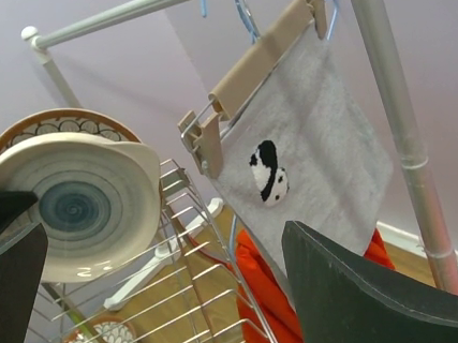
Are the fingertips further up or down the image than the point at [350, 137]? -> down
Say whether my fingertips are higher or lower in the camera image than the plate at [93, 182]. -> lower
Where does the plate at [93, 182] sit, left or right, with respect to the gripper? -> left
